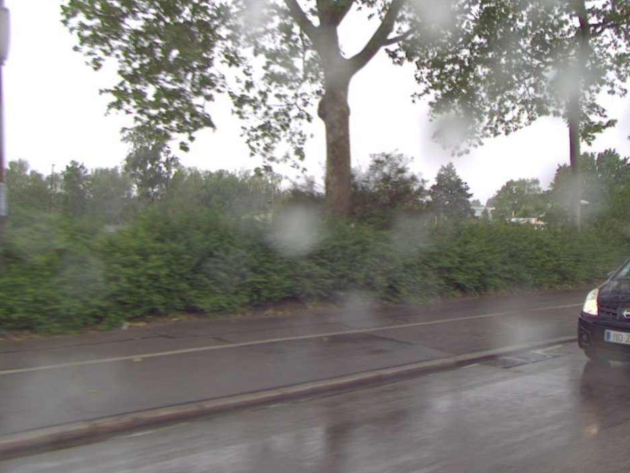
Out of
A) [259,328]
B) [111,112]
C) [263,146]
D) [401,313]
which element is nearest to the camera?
[259,328]

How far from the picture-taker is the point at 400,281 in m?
13.0

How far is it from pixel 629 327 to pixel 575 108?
1388 cm

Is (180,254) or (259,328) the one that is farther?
(180,254)

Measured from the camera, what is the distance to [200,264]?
10666 millimetres

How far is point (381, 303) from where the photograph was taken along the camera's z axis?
41.7 ft

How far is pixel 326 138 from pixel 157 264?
5520 millimetres

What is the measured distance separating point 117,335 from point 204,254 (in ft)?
7.13

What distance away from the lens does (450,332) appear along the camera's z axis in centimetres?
957

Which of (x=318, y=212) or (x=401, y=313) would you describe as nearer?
(x=401, y=313)

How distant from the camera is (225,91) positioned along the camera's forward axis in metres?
15.8

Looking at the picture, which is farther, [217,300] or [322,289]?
[322,289]

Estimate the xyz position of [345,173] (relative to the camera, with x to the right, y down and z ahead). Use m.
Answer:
(0.67, -1.29, 14.28)

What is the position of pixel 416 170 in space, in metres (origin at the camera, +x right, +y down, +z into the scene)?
(2.46, -1.55, 16.17)

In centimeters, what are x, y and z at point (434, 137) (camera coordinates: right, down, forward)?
(310, -247, 1729)

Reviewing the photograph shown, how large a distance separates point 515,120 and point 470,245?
11.4 metres

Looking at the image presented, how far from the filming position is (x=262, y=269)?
11311 mm

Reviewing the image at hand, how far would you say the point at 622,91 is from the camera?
22.5 metres

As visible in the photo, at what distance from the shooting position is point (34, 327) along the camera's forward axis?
357 inches

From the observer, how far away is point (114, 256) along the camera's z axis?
32.4 ft

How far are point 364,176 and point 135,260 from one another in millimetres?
6069

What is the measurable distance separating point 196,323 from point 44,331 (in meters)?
2.07

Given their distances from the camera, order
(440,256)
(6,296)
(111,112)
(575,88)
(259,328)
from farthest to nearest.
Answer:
(575,88) > (440,256) > (111,112) > (259,328) > (6,296)
